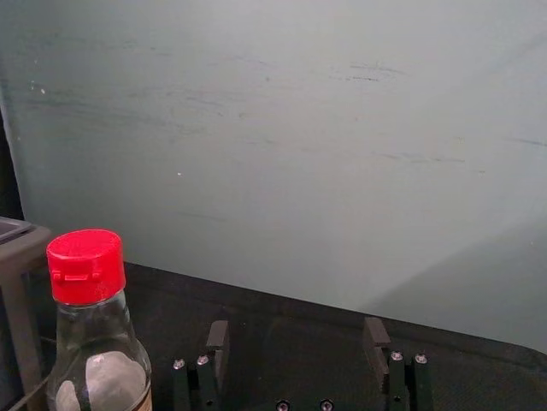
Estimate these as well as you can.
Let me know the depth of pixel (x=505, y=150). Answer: 0.567 metres
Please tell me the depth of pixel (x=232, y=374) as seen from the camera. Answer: 0.298 metres
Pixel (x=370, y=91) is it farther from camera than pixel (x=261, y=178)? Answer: no
